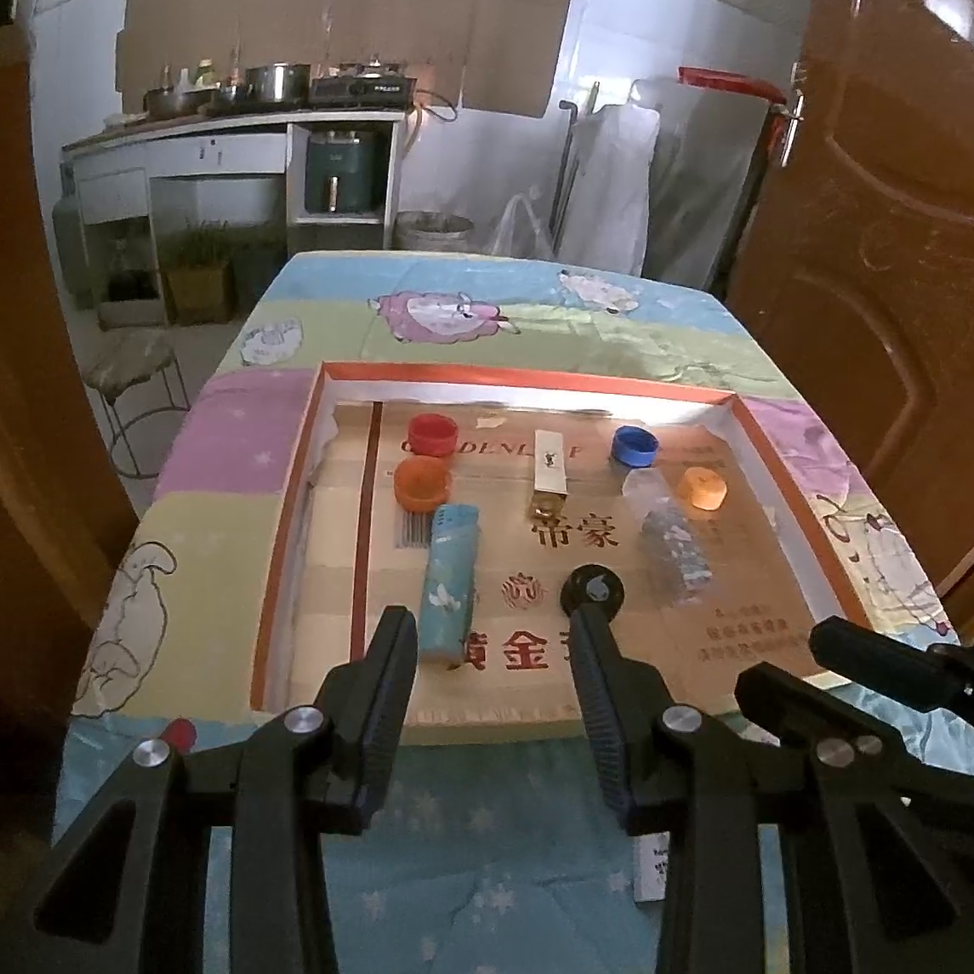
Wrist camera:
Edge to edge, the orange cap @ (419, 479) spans 2.9 cm.
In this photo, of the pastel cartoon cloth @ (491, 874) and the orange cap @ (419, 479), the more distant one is the orange cap.
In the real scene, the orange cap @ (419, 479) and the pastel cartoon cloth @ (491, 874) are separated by 19.1 cm, point to point.
